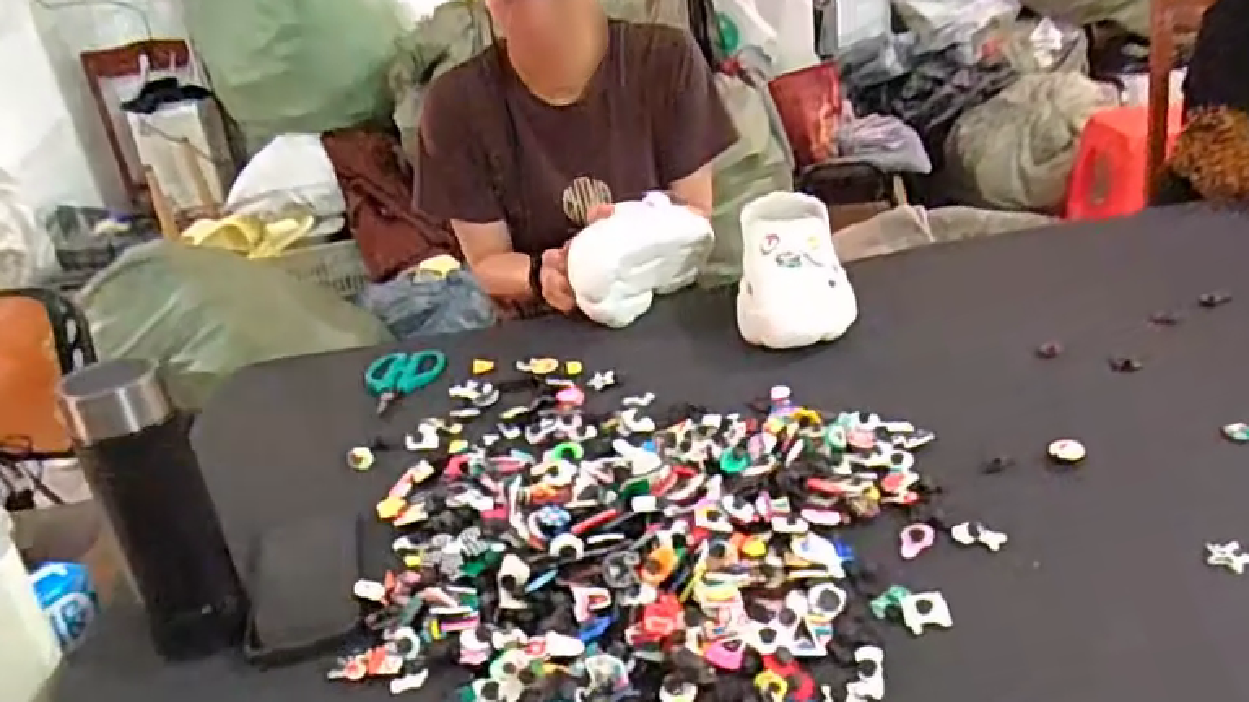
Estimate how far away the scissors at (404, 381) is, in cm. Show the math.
Opposite edges: (370, 394), (442, 351)
Actual size across the view ~ 9.1 cm
Size in pixels = sqrt((442 - 370)**2 + (394 - 351)**2) = 84 px
Focal length ~ 920 px
Depth = focal length * actual size / size in pixels = 920 * 9.1 / 84 = 99.7 cm
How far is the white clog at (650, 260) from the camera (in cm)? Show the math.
Opposite edges: (577, 306), (708, 220)
Actual size across the view ~ 18.6 cm
Size in pixels = sqrt((708 - 577)**2 + (306 - 220)**2) = 157 px
Depth = focal length * actual size / size in pixels = 920 * 18.6 / 157 = 109.0 cm
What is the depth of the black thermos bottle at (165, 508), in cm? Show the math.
Opposite edges: (110, 360), (203, 656)
Actual size across the view ~ 20.7 cm
Size in pixels = sqrt((203 - 110)**2 + (656 - 360)**2) = 310 px
Depth = focal length * actual size / size in pixels = 920 * 20.7 / 310 = 61.4 cm
